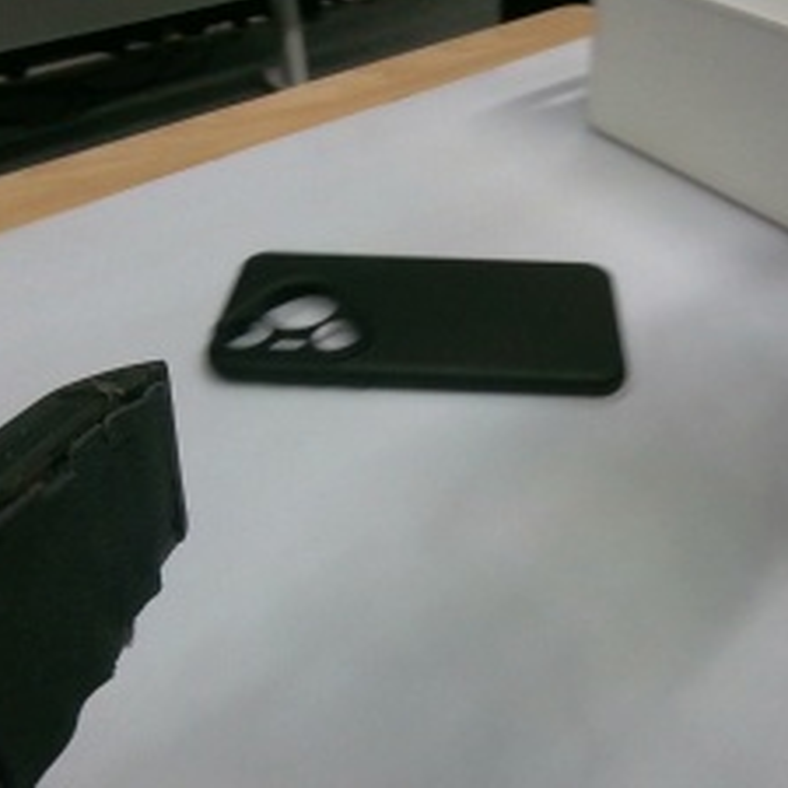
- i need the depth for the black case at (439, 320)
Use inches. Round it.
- It's 12 in away.
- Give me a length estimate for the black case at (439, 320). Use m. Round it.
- Estimated 0.16 m.
